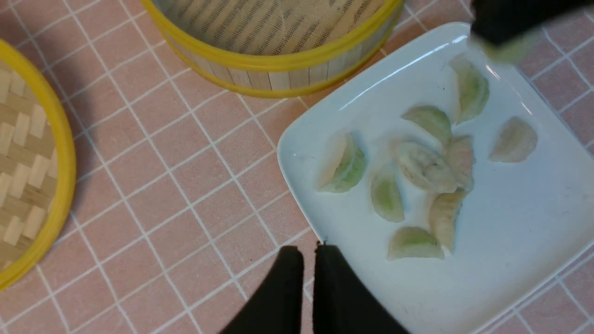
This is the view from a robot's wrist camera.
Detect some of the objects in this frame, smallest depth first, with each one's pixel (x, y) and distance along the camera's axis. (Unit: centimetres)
1. white square plate: [519, 225], 37.1 cm
2. bamboo steamer basket: [37, 163], 37.7 cm
3. bamboo steamer basket: [267, 48], 39.1 cm

